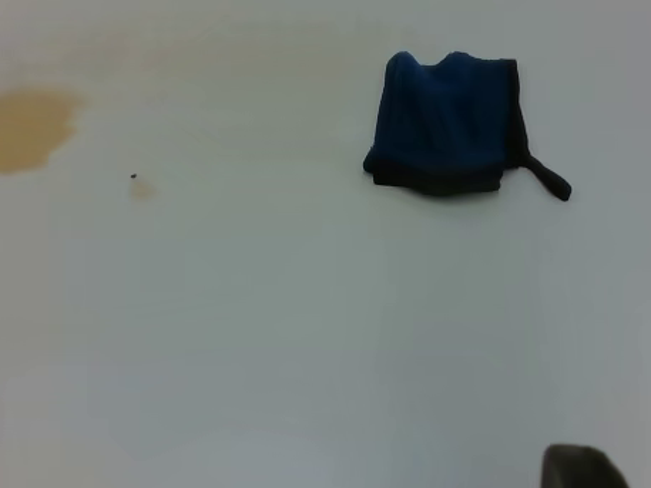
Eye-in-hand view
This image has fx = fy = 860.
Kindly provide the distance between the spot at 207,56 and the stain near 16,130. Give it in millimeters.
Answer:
151
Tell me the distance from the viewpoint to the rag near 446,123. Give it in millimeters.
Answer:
601
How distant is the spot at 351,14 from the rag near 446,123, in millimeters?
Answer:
145
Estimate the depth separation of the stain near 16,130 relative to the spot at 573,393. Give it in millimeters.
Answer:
125
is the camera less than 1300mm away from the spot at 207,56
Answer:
Yes.
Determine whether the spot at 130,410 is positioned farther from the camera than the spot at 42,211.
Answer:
No.
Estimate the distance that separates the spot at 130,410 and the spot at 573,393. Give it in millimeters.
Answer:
255
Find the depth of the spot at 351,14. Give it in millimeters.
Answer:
689
